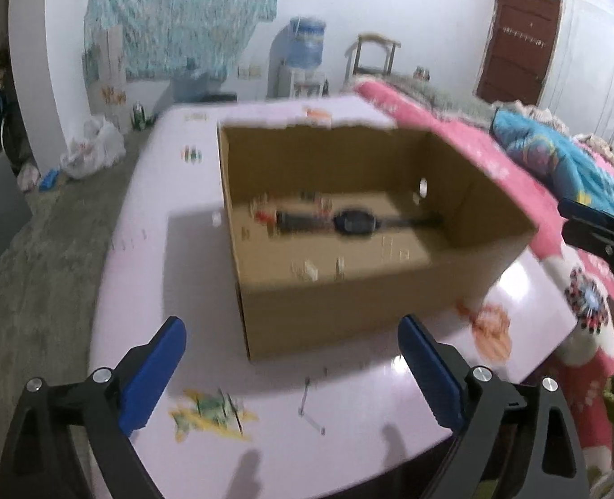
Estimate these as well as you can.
**Question:** Estimate the true distance between pixel (478, 49) and pixel (359, 426).
**Answer:** 343.7cm.

**Question:** How far is pixel (402, 284) from me, looking through this camera?
**Answer:** 17.6cm.

**Question:** Any idea how far pixel (326, 51) is from pixel (217, 107)?
**Answer:** 165.3cm.

**Question:** Depth check: which is nearer the camera, pixel (326, 51) or pixel (217, 107)?
**Answer:** Pixel (217, 107).

**Question:** What's the z-distance of pixel (122, 375) from the camera?
**Answer:** 6.3cm.

**Question:** Tell me whether pixel (478, 49) is closer to the camera than pixel (359, 426). Return a boolean.
**Answer:** False

**Question:** Does the gap between the lens and pixel (404, 402) exceed 9cm? Return a boolean.
**Answer:** True

